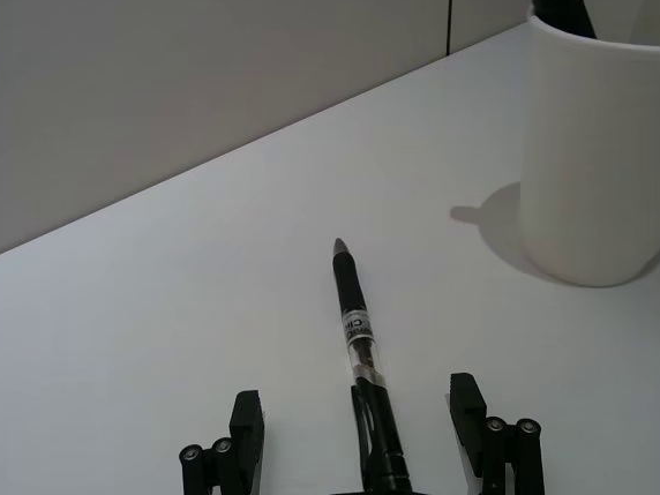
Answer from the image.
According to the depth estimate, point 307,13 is 34.1 centimetres from the camera.
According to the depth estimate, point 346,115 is 38.6 centimetres from the camera.
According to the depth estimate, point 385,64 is 41.4 centimetres from the camera.
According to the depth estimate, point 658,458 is 16.4 centimetres from the camera.
